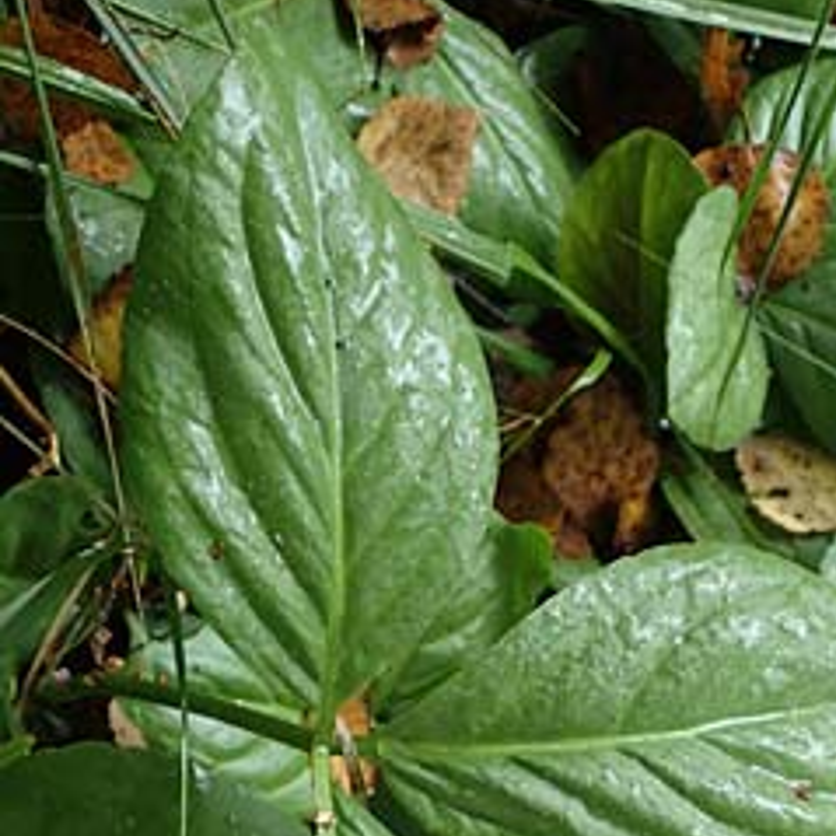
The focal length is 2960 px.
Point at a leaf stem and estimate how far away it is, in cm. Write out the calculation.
Location: (180, 701)
Edge pixels: (43, 683), (313, 732)
Size in the image = √((313 - 43)² + (732 - 683)²) = 274 px
True size ≈ 3.6 cm
Depth = focal length · true size / size in the image = 2960 · 3.6 / 274 = 38.9 cm
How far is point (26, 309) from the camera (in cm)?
44.3
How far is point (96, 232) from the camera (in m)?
0.436
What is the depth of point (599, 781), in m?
0.387
